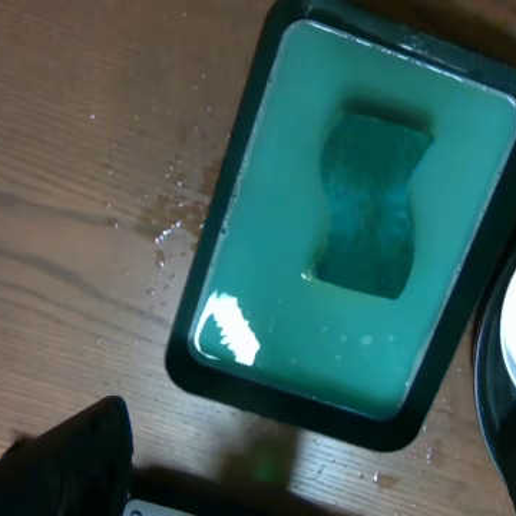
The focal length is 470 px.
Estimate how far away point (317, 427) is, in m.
0.353
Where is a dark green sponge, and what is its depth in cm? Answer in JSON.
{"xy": [374, 149], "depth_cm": 30.0}
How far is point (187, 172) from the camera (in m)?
0.329
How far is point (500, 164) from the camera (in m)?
0.322
